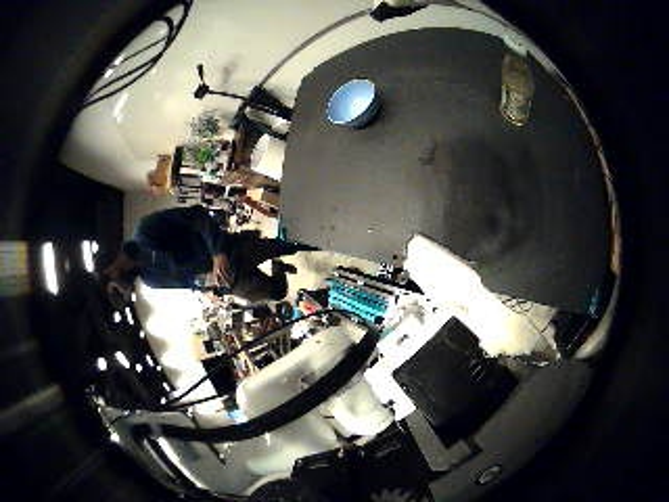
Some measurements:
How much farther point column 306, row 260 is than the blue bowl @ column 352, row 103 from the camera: 1522 mm.
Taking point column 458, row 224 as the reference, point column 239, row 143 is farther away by 768 mm.
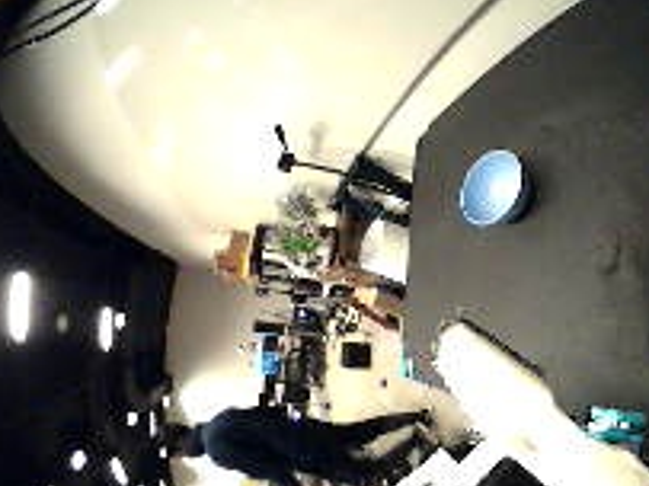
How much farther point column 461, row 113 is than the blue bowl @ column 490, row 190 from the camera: 209 mm.
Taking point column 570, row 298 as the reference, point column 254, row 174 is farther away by 1296 mm.
